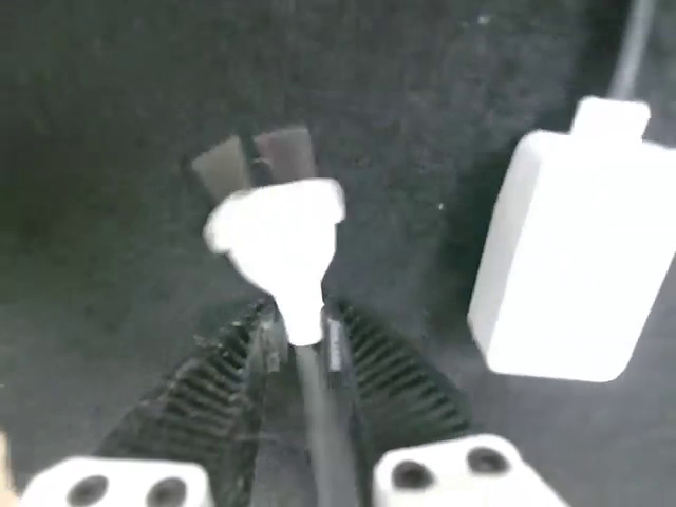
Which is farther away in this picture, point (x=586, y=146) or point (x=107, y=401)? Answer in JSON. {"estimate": "point (x=107, y=401)"}
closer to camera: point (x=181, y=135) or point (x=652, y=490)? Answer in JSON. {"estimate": "point (x=181, y=135)"}
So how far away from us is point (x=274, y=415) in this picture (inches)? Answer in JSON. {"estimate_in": 5}
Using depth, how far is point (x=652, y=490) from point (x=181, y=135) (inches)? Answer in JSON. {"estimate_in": 7}
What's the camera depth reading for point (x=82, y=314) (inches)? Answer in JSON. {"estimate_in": 5}
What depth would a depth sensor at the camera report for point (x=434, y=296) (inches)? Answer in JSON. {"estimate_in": 5}
